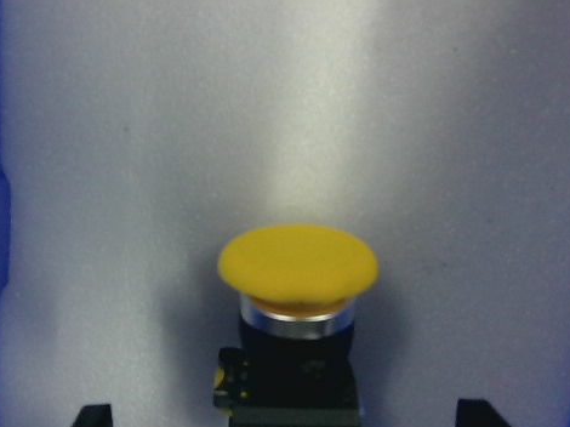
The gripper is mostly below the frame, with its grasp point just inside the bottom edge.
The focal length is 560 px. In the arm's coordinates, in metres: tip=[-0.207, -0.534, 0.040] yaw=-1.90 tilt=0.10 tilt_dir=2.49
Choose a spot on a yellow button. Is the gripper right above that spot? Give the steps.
Yellow button: pixel (281, 263)
Where the gripper would land: (281, 415)
Gap right in the picture ~ -0.001 m
Gap up in the picture ~ 0.048 m
Picture right, in the arm's axes = (cos(yaw), sin(yaw)) = (cos(-1.90), sin(-1.90)) = (-0.323, -0.946)
Picture up, in the arm's axes = (-sin(yaw), cos(yaw)) = (0.946, -0.323)
Move = gap right * picture right + gap up * picture up = -0.001 * (-0.323, -0.946) + 0.048 * (0.946, -0.323) = (0.046, -0.015) m
Goal = tip + move = (-0.207, -0.534) + (0.046, -0.015) = (-0.161, -0.549) m
Length of the move = sqrt(0.046**2 + (-0.015)**2) = 0.048 m
Lined up (within 0.02 m)? 0.048 >= 0.02, so no
